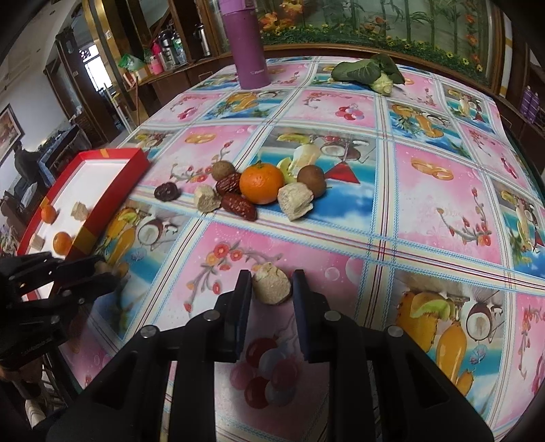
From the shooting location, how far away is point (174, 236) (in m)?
0.169

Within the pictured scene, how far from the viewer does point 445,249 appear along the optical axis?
0.389 ft

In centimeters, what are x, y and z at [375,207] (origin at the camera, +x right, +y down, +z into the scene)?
(8.4, -1.4, 15.2)

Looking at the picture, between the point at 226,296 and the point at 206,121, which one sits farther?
the point at 206,121

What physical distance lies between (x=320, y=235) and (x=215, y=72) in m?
1.511

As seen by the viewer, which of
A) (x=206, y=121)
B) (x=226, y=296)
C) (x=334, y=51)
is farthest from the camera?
(x=334, y=51)

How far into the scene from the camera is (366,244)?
0.135 m

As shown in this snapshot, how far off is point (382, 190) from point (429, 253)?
0.067 m

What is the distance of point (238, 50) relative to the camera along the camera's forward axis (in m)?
0.290

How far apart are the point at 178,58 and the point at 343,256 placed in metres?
1.834

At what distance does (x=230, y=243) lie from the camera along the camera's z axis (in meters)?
0.155

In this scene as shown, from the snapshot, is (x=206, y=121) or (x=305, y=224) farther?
(x=206, y=121)

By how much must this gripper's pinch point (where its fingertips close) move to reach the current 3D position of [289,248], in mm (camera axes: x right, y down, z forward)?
(12, -20, 15)

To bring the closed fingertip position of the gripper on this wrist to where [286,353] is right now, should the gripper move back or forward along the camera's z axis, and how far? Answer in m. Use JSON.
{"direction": "back", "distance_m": 0.025}

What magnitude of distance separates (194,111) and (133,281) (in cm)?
32.8

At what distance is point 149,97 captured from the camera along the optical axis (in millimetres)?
1512

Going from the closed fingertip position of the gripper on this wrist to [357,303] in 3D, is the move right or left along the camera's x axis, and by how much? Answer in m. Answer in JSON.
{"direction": "right", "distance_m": 0.052}

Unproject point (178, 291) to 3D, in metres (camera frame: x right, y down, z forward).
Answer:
(-0.067, 0.049, 0.138)

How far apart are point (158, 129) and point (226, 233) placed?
0.299 meters

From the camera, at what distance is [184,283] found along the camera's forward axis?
14.1 centimetres

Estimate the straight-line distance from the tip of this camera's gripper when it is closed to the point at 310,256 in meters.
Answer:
0.032

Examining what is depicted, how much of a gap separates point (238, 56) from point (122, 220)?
1.151 feet

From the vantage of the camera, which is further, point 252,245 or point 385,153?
point 385,153

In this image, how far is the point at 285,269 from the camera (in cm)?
13.6

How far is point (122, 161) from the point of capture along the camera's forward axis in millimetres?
259

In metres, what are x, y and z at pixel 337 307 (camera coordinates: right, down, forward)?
(0.040, 0.050, 0.115)

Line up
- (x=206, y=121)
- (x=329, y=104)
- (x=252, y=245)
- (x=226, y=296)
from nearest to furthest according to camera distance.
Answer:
(x=226, y=296)
(x=252, y=245)
(x=329, y=104)
(x=206, y=121)
